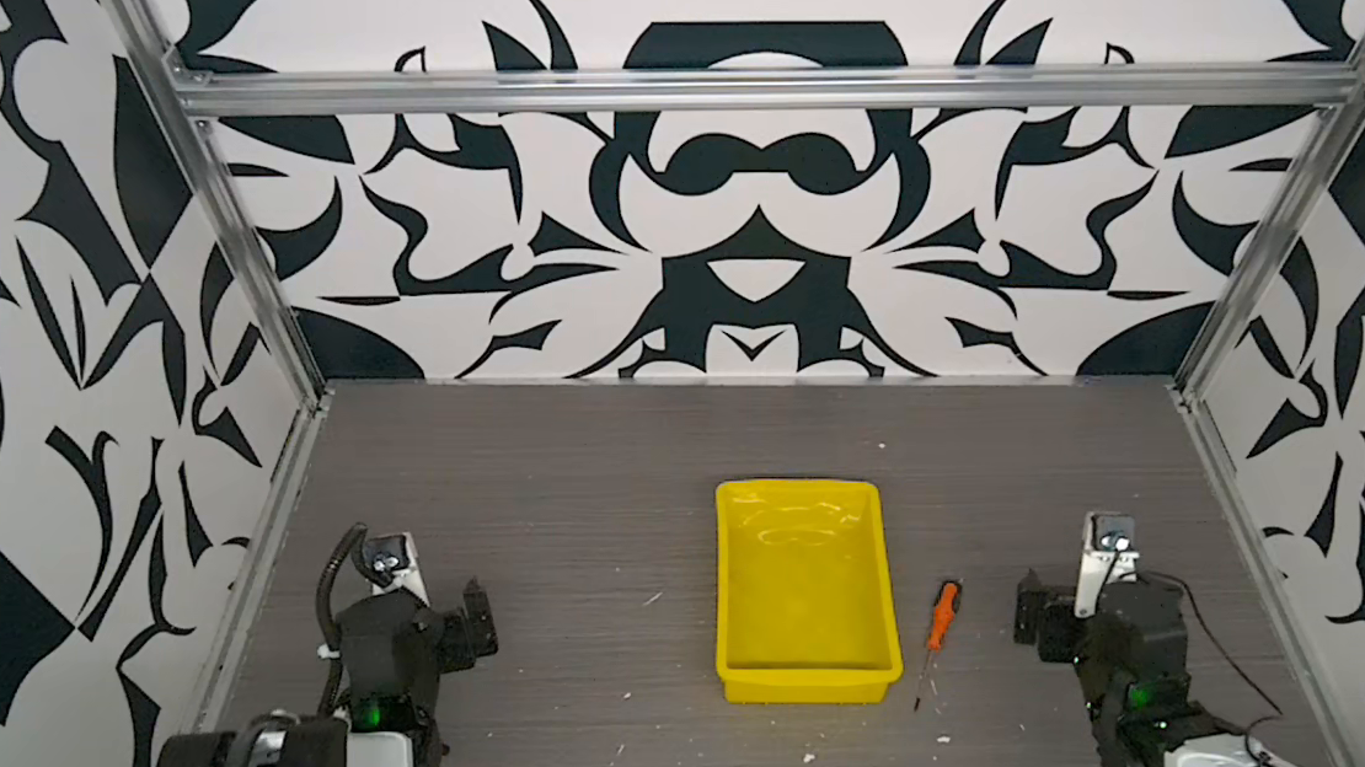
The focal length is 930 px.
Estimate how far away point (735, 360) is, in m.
1.254
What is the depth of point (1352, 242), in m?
0.969
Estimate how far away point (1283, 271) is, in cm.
110.7
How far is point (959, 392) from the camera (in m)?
1.235
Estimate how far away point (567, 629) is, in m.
1.008
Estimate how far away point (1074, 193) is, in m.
1.067
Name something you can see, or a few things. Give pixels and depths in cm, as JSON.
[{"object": "orange handled screwdriver", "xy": [946, 602], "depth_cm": 100.1}, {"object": "yellow plastic bin", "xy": [803, 586], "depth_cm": 104.5}]
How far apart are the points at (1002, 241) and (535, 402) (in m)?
0.633
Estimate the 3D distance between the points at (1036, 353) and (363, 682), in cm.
94.3
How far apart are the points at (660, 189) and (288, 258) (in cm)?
46.7
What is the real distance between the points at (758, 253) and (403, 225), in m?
0.421
